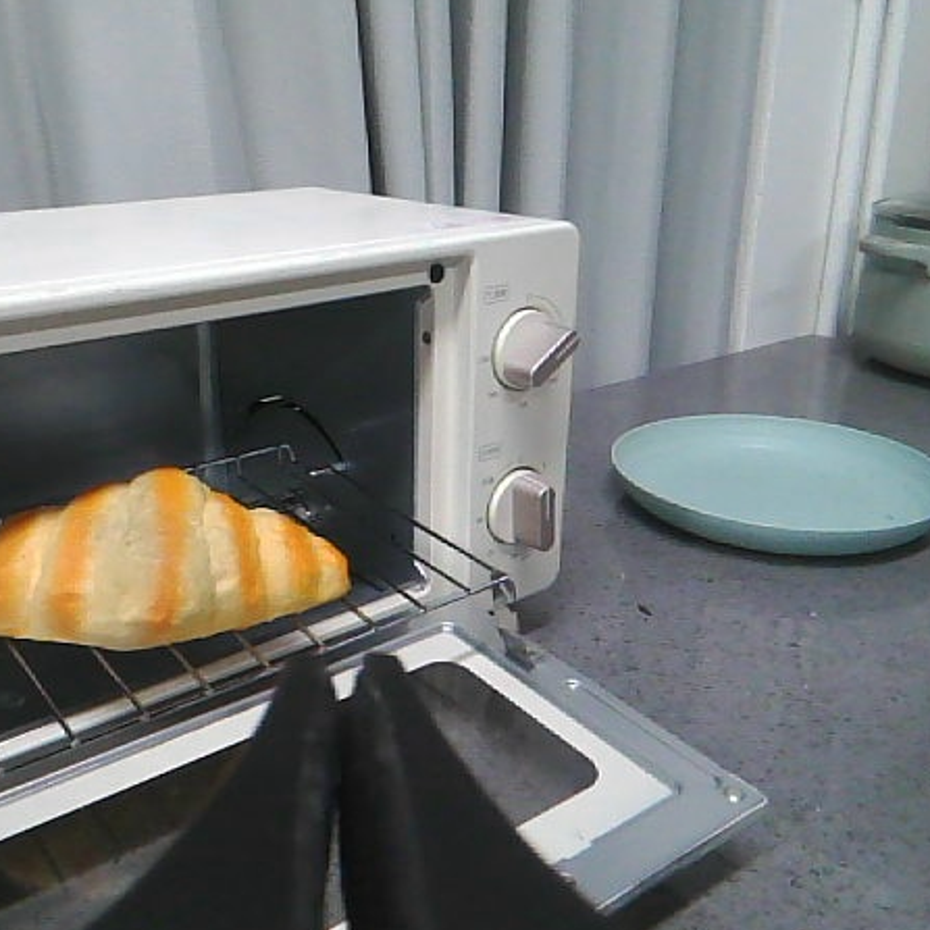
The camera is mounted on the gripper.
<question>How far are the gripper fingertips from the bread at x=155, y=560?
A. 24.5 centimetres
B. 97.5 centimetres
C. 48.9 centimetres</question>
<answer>A</answer>
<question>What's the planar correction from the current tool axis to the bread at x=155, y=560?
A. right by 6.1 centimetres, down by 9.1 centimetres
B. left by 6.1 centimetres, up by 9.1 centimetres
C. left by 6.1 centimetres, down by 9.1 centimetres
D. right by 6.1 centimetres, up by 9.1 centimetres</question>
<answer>C</answer>
